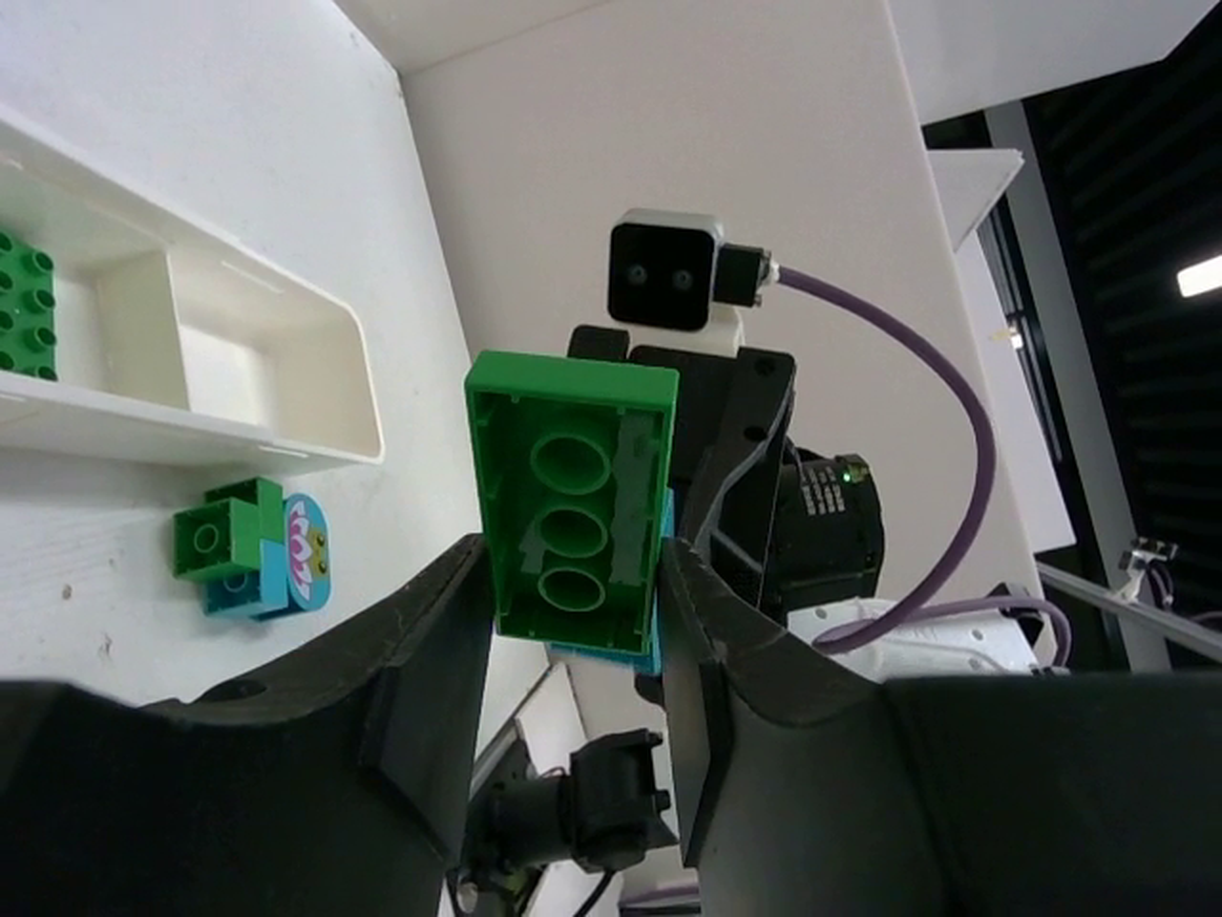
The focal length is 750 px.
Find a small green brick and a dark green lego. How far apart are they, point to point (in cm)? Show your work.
Small green brick: pixel (214, 533), depth ≈ 34.4 cm
Dark green lego: pixel (569, 434), depth ≈ 11.8 cm
Offset across the image ≈ 18.2 cm
Depth offset = 34.4 - 11.8 = 22.6 cm
Distance = sqrt(offset across the image^2 + depth offset^2) = sqrt(18.2^2 + 22.6^2) = 29.0 cm
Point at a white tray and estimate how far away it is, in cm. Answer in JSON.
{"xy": [201, 358], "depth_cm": 38.7}
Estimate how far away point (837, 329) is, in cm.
82.2
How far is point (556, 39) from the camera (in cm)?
86.3
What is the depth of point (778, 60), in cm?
82.5
